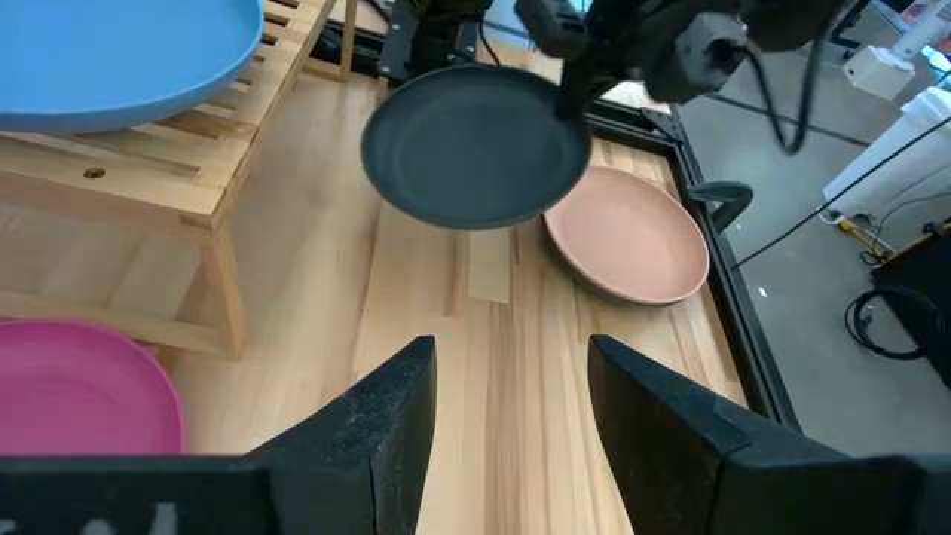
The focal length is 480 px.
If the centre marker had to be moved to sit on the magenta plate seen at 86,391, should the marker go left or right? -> left
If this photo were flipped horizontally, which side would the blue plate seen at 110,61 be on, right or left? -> right
